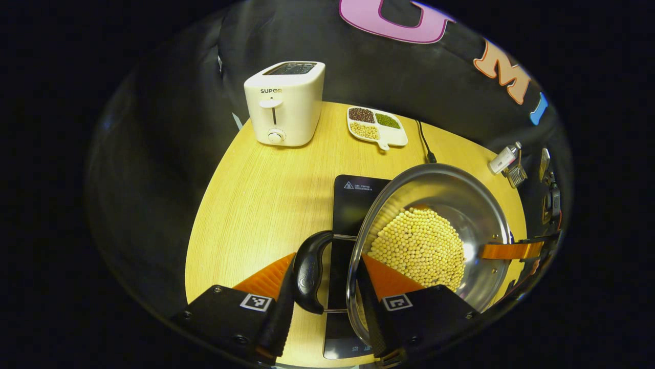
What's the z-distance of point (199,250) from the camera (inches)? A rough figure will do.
Its depth is about 7 in.
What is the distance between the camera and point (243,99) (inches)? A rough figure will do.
16 in or so.
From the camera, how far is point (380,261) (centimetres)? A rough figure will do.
That's 16 cm.
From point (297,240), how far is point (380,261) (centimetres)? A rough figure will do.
It comes to 12 cm.
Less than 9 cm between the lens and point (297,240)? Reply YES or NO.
NO
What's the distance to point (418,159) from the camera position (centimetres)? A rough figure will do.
That's 35 cm.
